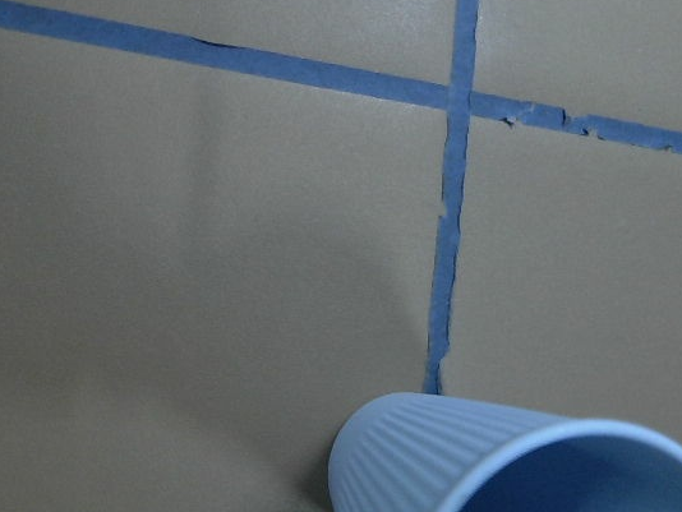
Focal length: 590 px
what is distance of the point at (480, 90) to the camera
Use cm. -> Approximately 23.8 cm.
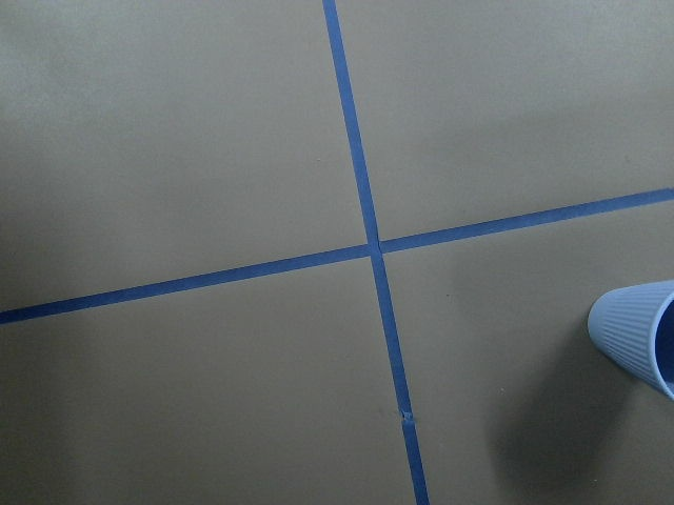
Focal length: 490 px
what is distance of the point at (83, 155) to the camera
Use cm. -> Approximately 39.6 cm.
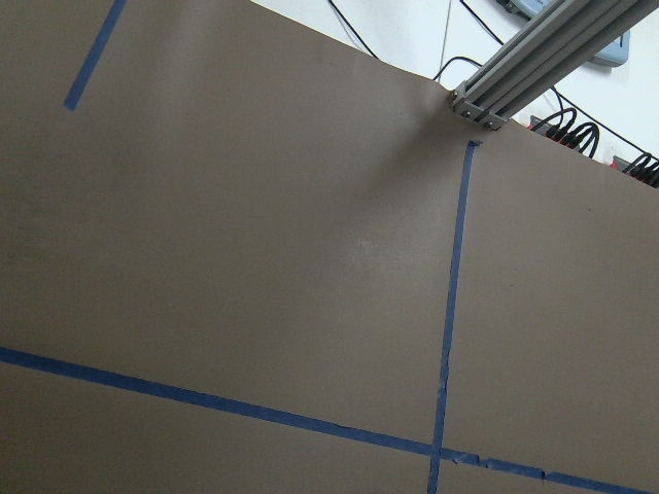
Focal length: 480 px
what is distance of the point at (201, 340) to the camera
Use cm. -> Approximately 39.8 cm.
